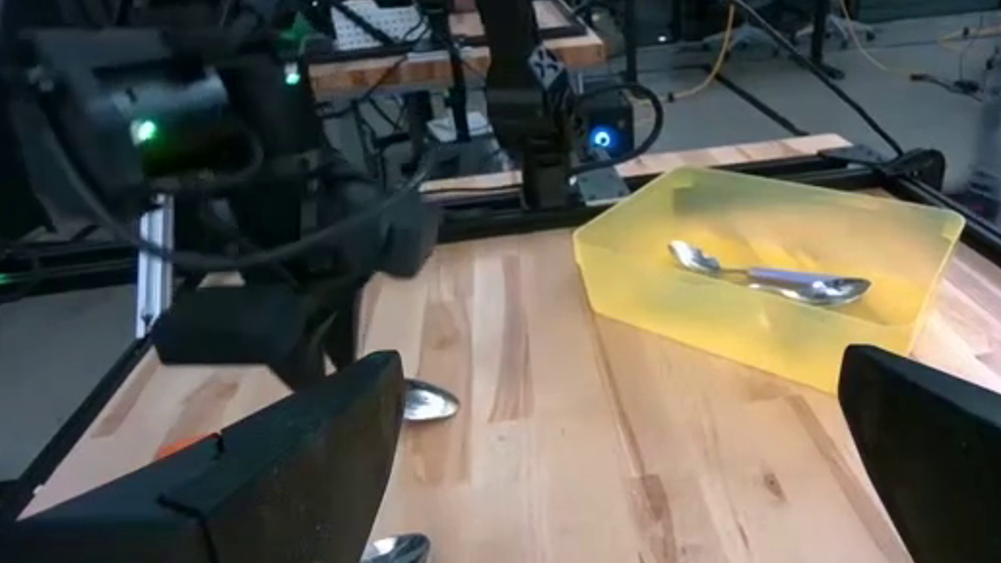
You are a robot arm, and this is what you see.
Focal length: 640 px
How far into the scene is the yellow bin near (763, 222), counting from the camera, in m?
0.591 m
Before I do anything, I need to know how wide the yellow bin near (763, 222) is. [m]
0.277 m
